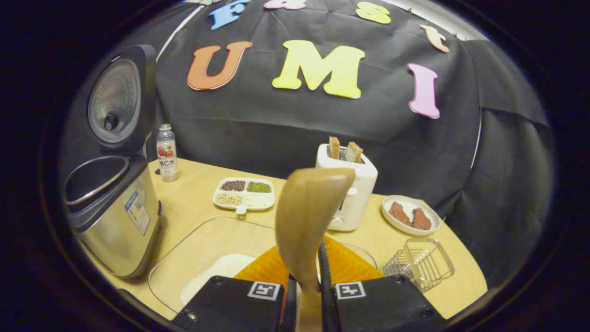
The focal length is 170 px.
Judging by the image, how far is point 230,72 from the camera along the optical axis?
0.574m

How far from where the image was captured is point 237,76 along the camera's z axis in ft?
1.906

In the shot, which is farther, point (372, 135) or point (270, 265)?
point (372, 135)

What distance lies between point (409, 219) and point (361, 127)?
41.0 centimetres

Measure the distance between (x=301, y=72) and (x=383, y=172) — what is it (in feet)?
1.868

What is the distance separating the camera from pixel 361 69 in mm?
536

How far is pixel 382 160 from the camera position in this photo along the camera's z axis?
601 mm

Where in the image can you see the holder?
(421, 263)

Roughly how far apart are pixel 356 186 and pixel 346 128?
38.0 centimetres

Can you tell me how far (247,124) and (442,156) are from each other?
88.6 cm

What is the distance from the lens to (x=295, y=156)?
641 millimetres

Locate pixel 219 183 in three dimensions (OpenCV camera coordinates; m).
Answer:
(-0.223, 0.056, 0.454)

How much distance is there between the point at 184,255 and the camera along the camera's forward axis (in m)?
0.209

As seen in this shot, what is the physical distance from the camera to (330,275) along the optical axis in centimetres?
7.6

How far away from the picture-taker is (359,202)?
0.296 meters

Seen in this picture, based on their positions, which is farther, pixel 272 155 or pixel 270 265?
pixel 272 155

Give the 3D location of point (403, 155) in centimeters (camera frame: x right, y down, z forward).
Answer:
(44.5, -5.4, 58.2)

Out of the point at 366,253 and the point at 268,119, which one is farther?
the point at 268,119
